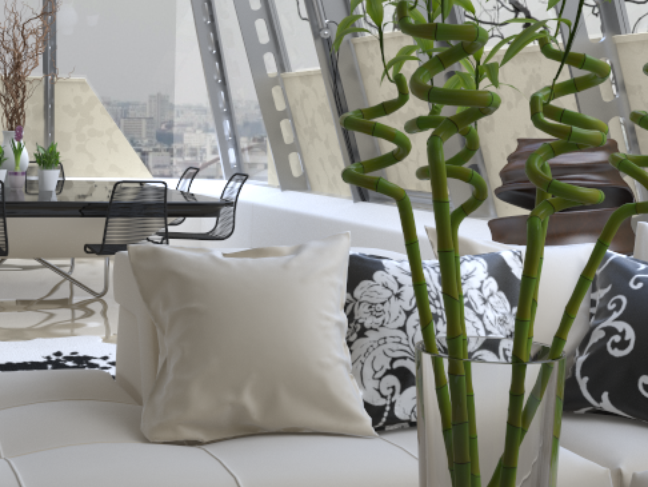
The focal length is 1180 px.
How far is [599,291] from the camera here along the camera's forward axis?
3.42m

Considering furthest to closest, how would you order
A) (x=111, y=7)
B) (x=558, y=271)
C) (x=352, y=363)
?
1. (x=111, y=7)
2. (x=558, y=271)
3. (x=352, y=363)

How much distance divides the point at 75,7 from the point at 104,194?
11.9ft

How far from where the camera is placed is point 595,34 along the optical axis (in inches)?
238

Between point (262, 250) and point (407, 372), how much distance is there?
50 centimetres

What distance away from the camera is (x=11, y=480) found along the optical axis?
2.51 metres

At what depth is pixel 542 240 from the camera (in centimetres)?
168

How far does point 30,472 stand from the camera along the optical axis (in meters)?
2.57

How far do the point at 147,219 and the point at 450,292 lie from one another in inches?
232

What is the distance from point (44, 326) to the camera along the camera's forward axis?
23.8 ft

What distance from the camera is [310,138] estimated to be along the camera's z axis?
9898 millimetres

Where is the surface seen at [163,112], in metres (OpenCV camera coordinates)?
(-1.62, -1.31, 11.78)

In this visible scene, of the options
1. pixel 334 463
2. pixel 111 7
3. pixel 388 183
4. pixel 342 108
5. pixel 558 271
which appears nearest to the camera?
pixel 388 183

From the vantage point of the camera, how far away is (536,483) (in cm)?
159

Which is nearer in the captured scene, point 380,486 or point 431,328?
point 431,328

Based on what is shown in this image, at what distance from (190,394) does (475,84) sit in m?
1.41

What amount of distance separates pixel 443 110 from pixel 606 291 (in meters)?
3.99

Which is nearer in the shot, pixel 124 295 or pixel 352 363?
pixel 352 363

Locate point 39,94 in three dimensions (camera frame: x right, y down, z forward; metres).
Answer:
(-2.81, -1.47, 11.46)

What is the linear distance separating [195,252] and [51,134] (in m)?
8.92

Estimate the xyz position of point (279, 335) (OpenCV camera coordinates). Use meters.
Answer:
(-0.11, 0.23, 2.95)

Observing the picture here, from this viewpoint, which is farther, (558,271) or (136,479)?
(558,271)

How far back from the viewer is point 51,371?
3.58 meters
